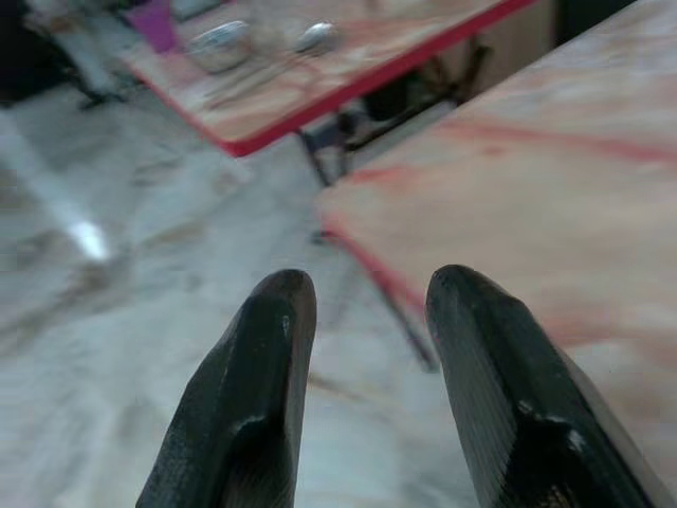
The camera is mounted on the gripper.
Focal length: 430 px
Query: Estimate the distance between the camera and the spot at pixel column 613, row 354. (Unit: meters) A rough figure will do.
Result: 0.15m
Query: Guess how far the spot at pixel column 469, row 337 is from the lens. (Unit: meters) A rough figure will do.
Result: 0.07m
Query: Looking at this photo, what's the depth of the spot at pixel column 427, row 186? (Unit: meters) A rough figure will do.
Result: 0.25m
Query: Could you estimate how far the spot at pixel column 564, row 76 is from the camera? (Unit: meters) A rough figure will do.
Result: 0.31m
